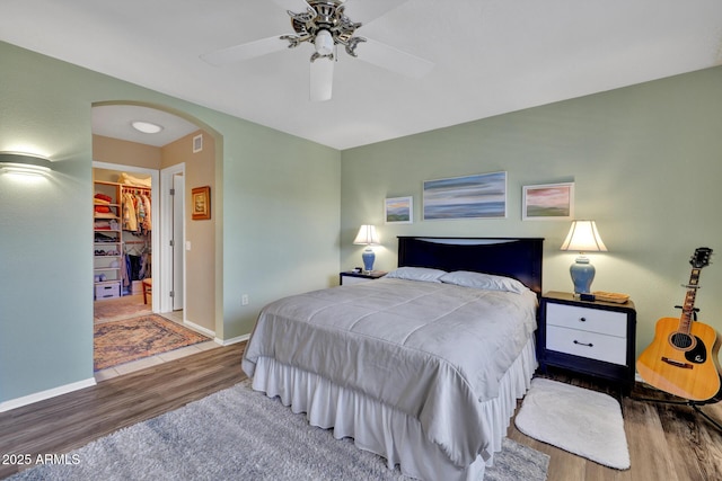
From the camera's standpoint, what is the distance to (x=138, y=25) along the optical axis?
75.5 inches

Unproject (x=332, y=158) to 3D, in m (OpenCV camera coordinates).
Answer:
(-0.43, -1.24, 4.64)

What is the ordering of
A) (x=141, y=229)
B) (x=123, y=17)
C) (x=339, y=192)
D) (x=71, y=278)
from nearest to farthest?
(x=123, y=17), (x=71, y=278), (x=339, y=192), (x=141, y=229)

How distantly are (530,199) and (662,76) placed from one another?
132 centimetres

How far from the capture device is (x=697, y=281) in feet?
7.23

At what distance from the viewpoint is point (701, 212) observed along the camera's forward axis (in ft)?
7.80

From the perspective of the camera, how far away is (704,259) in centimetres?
216

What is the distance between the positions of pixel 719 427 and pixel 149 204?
7.91 metres

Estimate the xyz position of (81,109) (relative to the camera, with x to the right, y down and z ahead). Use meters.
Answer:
(-2.16, -1.01, 2.39)

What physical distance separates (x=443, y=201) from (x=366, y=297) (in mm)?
1860

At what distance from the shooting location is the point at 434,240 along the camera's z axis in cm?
375

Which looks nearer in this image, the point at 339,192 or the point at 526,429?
the point at 526,429

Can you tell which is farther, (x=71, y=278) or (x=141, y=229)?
(x=141, y=229)

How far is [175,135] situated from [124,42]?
208 centimetres

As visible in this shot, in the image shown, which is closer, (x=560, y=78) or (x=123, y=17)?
(x=123, y=17)

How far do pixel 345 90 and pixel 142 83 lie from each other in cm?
174

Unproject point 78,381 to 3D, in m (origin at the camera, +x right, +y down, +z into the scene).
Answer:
(-2.20, 1.10, 2.41)

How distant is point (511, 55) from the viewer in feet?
7.21

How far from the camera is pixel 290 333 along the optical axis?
2.06 metres

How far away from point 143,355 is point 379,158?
3.55 meters

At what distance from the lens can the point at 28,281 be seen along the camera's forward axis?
7.19 feet

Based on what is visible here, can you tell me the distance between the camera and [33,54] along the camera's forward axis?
86.0 inches

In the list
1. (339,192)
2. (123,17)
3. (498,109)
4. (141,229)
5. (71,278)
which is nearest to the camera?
(123,17)
